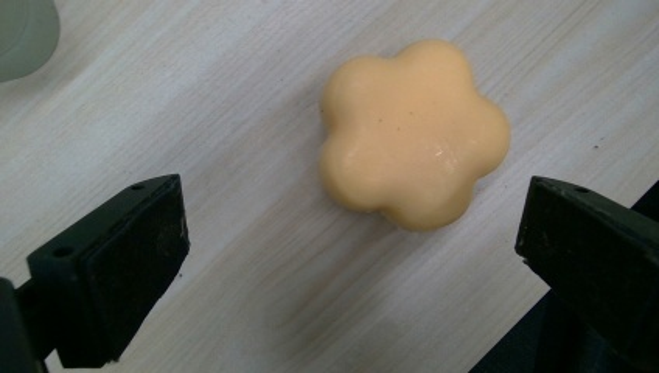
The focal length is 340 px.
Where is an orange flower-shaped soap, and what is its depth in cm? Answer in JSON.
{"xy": [420, 132], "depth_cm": 10.4}
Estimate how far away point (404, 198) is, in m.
0.105
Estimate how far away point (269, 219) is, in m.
0.135
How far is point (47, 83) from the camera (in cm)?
13.1
